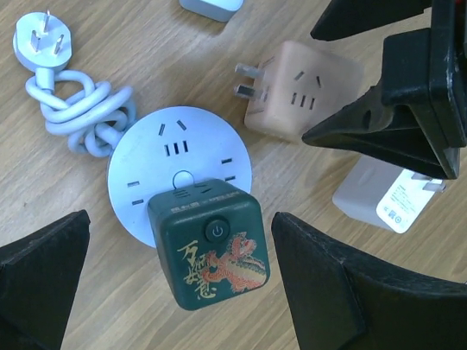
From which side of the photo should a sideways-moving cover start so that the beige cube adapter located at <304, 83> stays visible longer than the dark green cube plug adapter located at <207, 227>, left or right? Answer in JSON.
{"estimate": "left"}
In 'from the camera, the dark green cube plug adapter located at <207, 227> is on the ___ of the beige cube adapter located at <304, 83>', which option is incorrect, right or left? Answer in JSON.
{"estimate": "right"}
